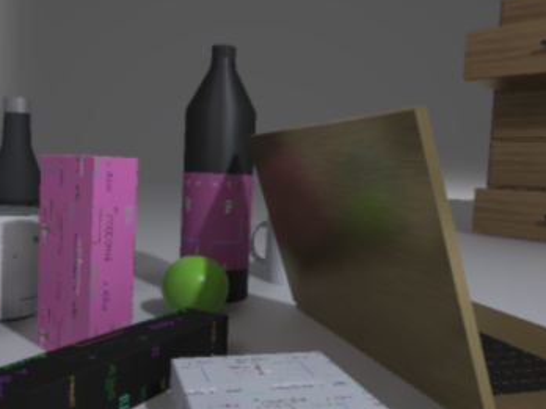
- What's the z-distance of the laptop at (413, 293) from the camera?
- roughly 37.6 cm
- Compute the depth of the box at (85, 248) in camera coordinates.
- roughly 40.4 cm
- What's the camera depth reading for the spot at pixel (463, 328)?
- roughly 33.2 cm
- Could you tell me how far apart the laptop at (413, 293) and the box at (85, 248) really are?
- roughly 24.0 cm
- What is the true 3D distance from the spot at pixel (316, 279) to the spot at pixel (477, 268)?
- roughly 58.4 cm
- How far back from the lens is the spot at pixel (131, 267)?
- roughly 42.5 cm
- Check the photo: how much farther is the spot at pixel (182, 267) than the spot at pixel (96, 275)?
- roughly 15.4 cm
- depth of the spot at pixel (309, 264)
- roughly 55.4 cm
